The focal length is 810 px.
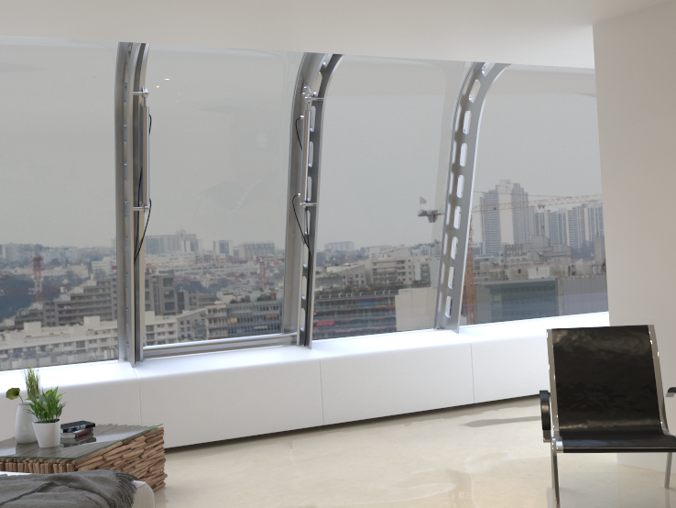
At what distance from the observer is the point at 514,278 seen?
8303 millimetres

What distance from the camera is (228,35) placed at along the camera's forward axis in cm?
514

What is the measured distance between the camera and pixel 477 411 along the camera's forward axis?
24.5 feet

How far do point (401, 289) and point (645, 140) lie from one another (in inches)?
124

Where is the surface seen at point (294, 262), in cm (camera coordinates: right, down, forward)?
(-38, 8, 715)

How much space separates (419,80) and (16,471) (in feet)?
14.9

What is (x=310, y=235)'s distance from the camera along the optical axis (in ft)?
22.9

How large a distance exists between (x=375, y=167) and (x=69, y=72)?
2721 mm

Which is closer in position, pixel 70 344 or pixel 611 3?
pixel 611 3

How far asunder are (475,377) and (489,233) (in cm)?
144

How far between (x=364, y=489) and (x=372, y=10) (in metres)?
2.93

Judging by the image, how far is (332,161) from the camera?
7157mm

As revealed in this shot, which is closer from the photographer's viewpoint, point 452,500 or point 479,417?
point 452,500

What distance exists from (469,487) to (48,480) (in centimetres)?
252

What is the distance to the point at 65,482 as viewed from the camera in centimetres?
375

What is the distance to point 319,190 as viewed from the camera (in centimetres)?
683

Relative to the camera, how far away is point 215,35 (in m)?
5.12

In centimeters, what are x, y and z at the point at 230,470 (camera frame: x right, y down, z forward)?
(-77, 155, 578)

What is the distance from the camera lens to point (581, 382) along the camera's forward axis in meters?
4.74

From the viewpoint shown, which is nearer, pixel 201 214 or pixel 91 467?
pixel 91 467

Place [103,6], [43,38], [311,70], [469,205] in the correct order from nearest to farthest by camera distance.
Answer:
[103,6]
[43,38]
[311,70]
[469,205]

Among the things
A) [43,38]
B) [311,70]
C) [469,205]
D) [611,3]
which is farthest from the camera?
[469,205]

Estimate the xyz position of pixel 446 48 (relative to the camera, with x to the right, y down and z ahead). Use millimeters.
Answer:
(765, -1448, 5760)
